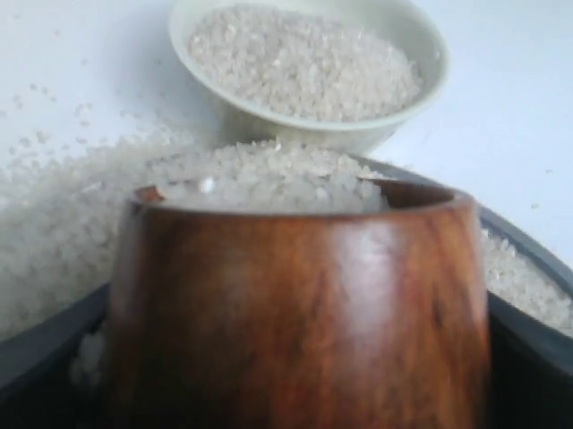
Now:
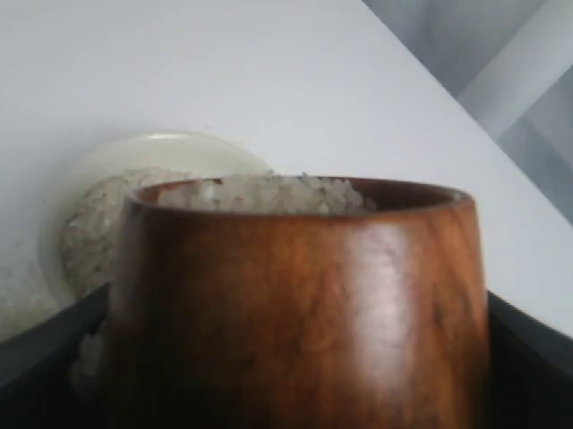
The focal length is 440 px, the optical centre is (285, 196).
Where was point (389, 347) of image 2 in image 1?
moved
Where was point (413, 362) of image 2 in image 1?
moved
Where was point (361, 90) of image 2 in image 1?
out of view
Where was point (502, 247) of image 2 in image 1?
out of view
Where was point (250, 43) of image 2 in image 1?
out of view
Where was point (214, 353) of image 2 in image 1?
on the gripper
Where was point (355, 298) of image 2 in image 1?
moved
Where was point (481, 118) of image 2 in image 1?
out of view
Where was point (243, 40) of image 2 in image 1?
out of view
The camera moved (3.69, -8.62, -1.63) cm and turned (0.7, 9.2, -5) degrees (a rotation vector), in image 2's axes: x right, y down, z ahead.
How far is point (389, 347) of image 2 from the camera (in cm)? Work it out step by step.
In image 1: it moved, so can't triangulate
Depth by eye ≈ 6.8 cm
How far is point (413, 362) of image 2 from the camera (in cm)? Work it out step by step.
In image 1: it moved, so can't triangulate
Depth by eye ≈ 6.9 cm
